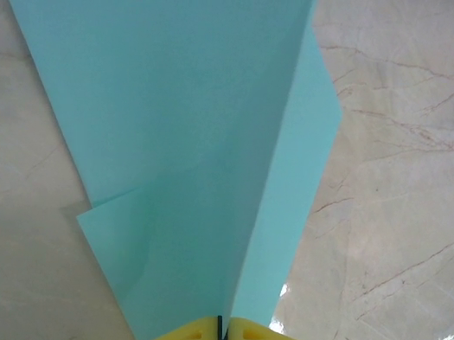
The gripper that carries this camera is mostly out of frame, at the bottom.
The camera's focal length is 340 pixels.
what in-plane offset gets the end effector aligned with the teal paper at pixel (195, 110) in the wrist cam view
0.3 inches to the left / 2.1 inches up

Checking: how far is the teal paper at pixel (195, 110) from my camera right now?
about 4.2 inches

